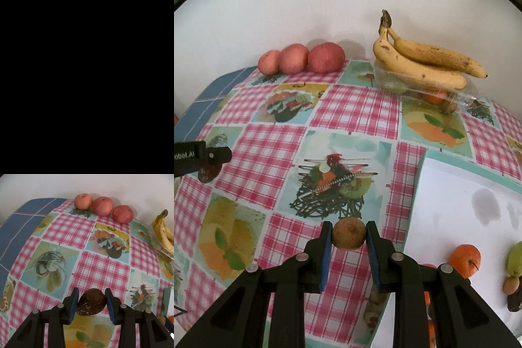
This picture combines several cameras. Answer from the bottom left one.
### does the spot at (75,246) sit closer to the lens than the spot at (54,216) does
yes

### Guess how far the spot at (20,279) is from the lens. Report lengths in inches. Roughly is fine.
about 6 inches

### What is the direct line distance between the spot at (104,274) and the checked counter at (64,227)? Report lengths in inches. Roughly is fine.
about 7 inches

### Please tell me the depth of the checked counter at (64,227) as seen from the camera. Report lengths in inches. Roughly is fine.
about 9 inches

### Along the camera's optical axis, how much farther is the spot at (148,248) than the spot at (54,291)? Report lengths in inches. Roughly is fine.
about 3 inches

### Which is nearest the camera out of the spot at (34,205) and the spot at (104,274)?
the spot at (104,274)

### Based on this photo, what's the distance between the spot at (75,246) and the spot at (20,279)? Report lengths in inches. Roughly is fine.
about 6 inches

